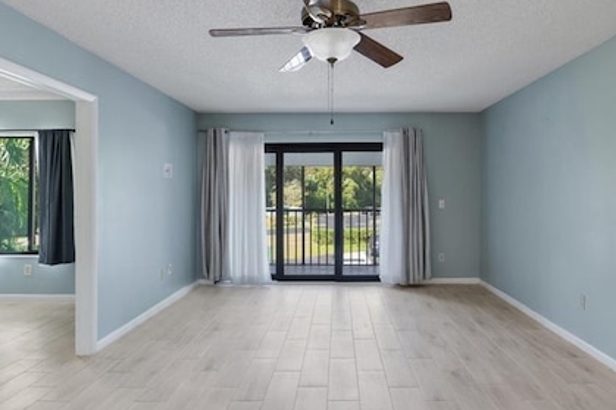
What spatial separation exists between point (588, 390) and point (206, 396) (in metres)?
2.55

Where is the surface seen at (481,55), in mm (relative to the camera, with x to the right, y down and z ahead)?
(1461, -1261, 3239)

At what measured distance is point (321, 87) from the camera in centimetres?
441

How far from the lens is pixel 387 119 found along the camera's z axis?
583 centimetres

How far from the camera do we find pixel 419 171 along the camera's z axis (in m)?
5.66

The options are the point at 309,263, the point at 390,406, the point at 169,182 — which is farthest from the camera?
the point at 309,263

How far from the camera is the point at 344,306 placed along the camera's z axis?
4838mm

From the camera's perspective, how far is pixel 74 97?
3.43 m

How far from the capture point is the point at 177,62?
365cm

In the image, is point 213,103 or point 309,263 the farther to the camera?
point 309,263

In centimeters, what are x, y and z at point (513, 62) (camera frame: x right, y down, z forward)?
(184, -127, 342)

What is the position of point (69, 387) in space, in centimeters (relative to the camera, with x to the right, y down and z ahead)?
(-162, 125, 300)

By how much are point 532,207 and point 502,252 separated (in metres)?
1.00

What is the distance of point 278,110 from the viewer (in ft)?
18.8

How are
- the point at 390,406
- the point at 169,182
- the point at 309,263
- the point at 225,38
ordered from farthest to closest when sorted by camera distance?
the point at 309,263 > the point at 169,182 > the point at 225,38 > the point at 390,406

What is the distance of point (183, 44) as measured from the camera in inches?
125

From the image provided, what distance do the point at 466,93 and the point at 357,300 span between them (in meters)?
2.83

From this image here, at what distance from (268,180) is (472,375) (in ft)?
13.5

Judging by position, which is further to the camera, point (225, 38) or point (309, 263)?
point (309, 263)

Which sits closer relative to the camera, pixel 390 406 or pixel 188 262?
pixel 390 406

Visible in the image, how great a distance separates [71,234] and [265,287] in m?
2.51

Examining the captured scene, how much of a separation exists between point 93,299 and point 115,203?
2.84 ft

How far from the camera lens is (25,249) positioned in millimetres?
5574
